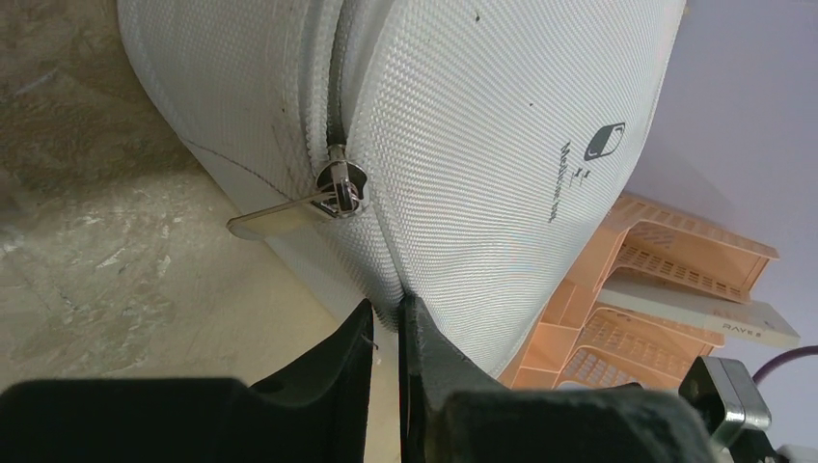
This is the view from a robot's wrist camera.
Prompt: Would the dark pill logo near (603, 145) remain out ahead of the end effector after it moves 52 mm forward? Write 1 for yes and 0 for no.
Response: 1

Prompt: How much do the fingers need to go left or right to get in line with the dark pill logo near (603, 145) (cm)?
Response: 10.1 cm to the right

